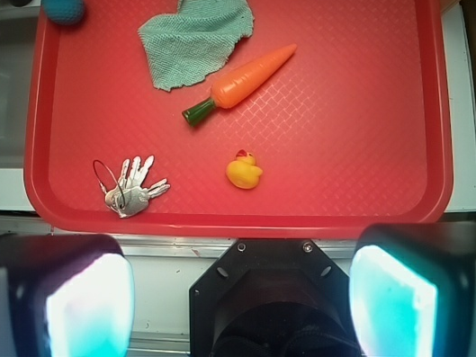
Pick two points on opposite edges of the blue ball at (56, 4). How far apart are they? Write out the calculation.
Physical size ~ 4.1 cm
Edges: (41, 4), (84, 4)
Size in the image = 84 - 41 = 43 px
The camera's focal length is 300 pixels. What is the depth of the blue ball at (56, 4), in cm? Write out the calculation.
Distance from the camera = focal length * physical size / size in the image = 300 * 4.1 / 43 = 28.6 cm
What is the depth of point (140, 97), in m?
0.30
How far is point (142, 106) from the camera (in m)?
0.30
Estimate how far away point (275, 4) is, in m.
0.30
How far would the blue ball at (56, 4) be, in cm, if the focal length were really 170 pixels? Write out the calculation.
Distance from the camera = focal length * physical size / size in the image = 170 * 4.1 / 43 = 16.2 cm
